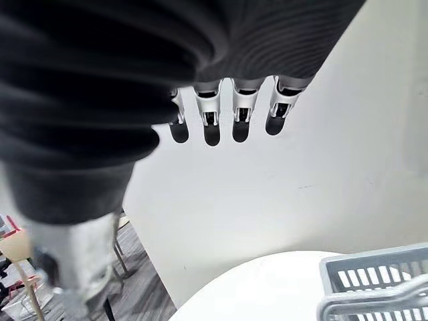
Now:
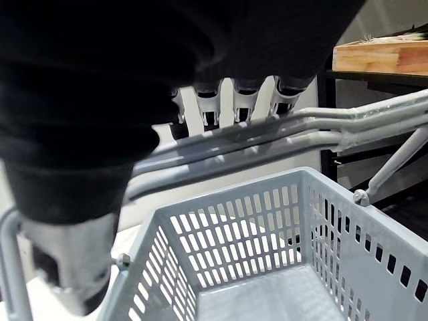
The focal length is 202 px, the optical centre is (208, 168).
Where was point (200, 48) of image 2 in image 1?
on the gripper
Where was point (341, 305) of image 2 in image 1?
out of view
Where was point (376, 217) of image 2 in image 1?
out of view
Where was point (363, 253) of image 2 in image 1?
out of view
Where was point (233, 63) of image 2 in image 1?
on the gripper
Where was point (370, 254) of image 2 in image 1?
out of view
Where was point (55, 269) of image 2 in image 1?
on the gripper
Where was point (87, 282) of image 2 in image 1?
on the gripper
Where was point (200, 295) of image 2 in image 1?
out of view
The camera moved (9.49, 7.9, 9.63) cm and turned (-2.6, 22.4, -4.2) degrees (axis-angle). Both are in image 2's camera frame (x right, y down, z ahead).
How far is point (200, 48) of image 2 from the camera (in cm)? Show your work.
Match in image 1: it moves with the camera, so can't triangulate
Estimated depth ≈ 5.5 cm
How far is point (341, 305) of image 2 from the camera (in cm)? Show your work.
Match in image 1: out of view, so can't triangulate
Estimated depth ≈ 27.4 cm
